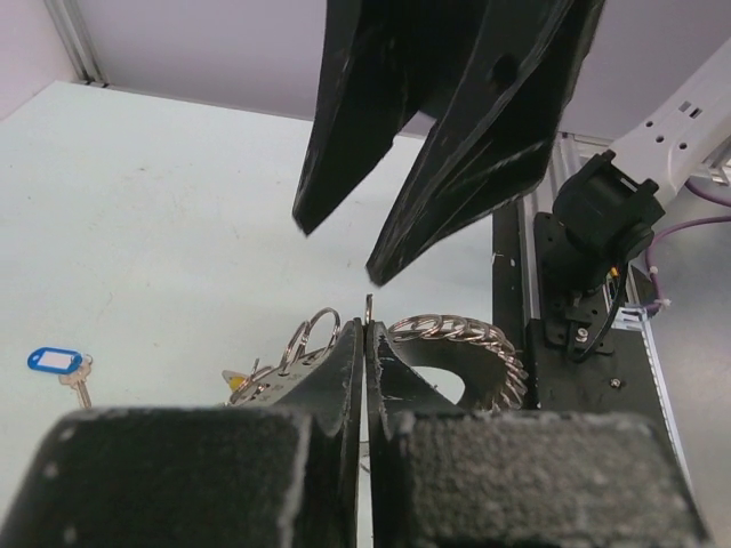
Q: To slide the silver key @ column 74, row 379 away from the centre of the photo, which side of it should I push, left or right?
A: right
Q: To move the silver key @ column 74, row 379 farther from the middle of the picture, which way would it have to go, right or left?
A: left
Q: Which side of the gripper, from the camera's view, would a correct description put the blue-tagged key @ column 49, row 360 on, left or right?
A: left
